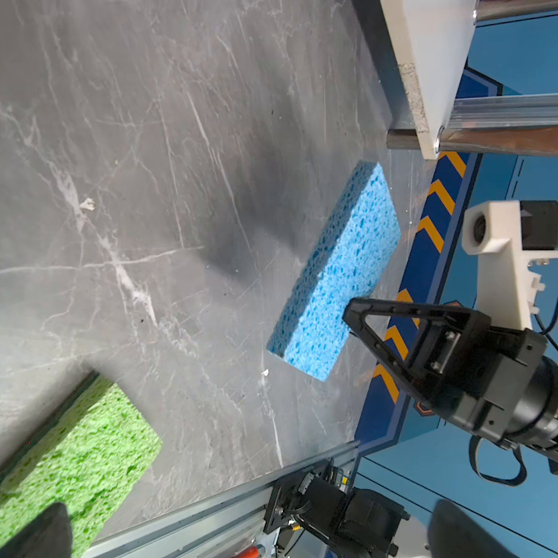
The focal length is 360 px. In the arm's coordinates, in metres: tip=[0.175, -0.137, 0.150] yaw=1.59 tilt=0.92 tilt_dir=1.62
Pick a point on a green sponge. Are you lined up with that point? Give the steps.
Green sponge: pixel (83, 462)
Where the gripper would land if it went straight down: (4, 346)
Offset right in the image ≈ 0.015 m
Offset up in the image ≈ -0.069 m
Image right, in the arm's axes = (cos(yaw), sin(yaw)) = (cos(1.59), sin(1.59)) = (-0.019, 1.000)
Image up, in the arm's axes = (-sin(yaw), cos(yaw)) = (-1.000, -0.019)
Move = offset right * image right + offset up * image up = 0.015 * (-0.019, 1.000) + (-0.069) * (-1.000, -0.019) = (0.069, 0.016) m
New position = tip + move = (0.175, -0.137) + (0.069, 0.016) = (0.244, -0.121) m
Length of the move = sqrt(0.069^2 + 0.016^2) = 0.071 m
Lined up (within 0.02 m)? 0.071 >= 0.02, so no
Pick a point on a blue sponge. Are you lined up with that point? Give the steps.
Blue sponge: pixel (358, 240)
Where the gripper would land if it went straight down: (4, 346)
Offset right in the image ≈ 0.165 m
Offset up in the image ≈ 0.031 m
Image right, in the arm's axes = (cos(yaw), sin(yaw)) = (cos(1.59), sin(1.59)) = (-0.019, 1.000)
Image up, in the arm's axes = (-sin(yaw), cos(yaw)) = (-1.000, -0.019)
Move = offset right * image right + offset up * image up = 0.165 * (-0.019, 1.000) + 0.031 * (-1.000, -0.019) = (-0.034, 0.164) m
New position = tip + move = (0.175, -0.137) + (-0.034, 0.164) = (0.141, 0.027) m
Length of the move = sqrt((-0.034)^2 + 0.164^2) = 0.167 m
Lined up (within 0.02 m)? 0.167 >= 0.02, so no
